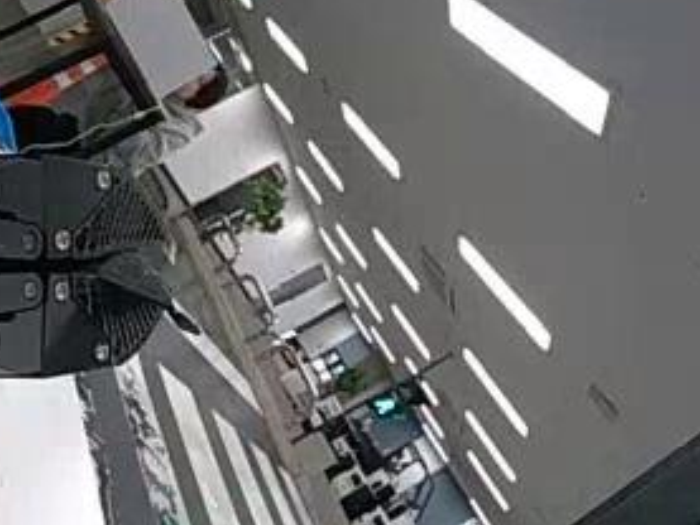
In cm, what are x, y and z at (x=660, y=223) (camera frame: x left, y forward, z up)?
(-152.1, 269.5, 19.2)

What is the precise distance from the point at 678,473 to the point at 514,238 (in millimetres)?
2819

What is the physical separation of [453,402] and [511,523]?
5.892ft

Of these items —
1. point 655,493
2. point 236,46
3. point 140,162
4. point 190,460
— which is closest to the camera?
point 655,493

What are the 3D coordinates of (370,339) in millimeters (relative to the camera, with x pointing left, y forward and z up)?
(-257, 7081, -993)

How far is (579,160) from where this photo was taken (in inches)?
119.84

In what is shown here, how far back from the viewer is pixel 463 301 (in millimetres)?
5962

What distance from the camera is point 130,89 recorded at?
6.060ft

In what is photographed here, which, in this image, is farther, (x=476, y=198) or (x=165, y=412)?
(x=476, y=198)

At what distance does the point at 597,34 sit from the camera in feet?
8.24

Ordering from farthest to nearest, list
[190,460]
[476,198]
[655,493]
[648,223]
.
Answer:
1. [476,198]
2. [190,460]
3. [648,223]
4. [655,493]

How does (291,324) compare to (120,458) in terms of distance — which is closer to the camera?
(120,458)

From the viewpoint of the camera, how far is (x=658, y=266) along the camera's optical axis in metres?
2.85

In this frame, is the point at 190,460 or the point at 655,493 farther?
the point at 190,460

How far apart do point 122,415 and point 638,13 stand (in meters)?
3.01

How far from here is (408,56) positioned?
4.34 metres

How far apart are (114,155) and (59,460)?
191.1 centimetres

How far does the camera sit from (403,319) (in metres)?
7.22

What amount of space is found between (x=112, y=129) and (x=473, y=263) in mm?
3671

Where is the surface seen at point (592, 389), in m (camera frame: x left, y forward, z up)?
(-1.863, 4.227, -0.982)

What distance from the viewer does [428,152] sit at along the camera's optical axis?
15.983 feet

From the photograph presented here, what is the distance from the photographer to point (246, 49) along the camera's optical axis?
268.83 inches

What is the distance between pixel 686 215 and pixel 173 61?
7.532ft
